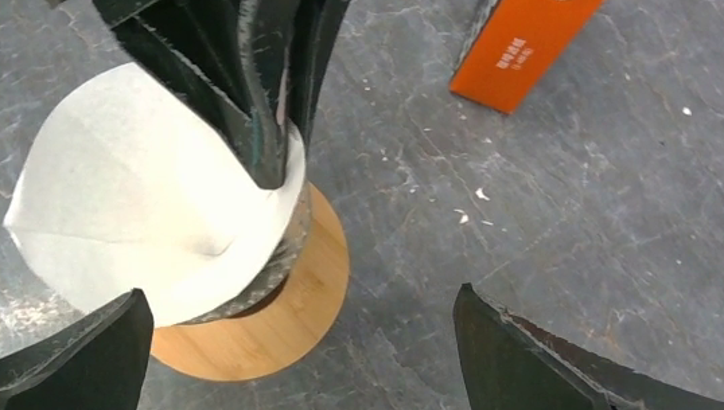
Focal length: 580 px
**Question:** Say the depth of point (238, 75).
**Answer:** Roughly 18.2 cm from the viewpoint.

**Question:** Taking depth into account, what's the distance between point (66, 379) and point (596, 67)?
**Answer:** Close to 50.2 cm.

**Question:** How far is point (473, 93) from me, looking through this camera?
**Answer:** Approximately 45.9 cm.

